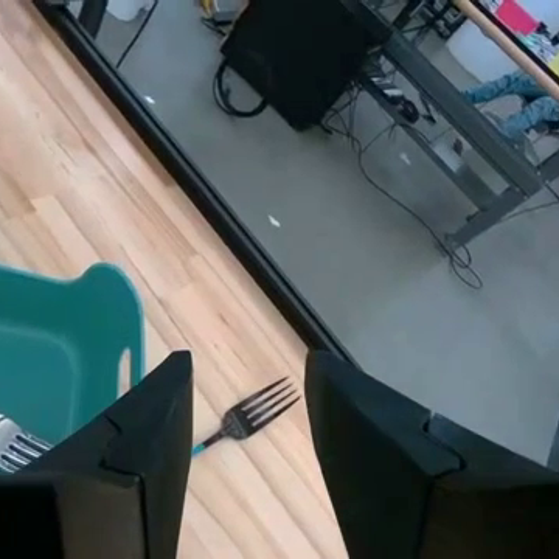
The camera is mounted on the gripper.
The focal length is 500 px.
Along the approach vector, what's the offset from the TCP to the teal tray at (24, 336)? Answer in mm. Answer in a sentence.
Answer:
Along the gripper's pointing direction, the teal tray at (24, 336) lies ahead of the fingertips by 208 mm.
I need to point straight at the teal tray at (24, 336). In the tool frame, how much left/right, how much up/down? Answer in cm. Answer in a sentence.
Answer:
To center the teal tray at (24, 336) on the tool axis, the gripper moves 14 cm left and 10 cm down.
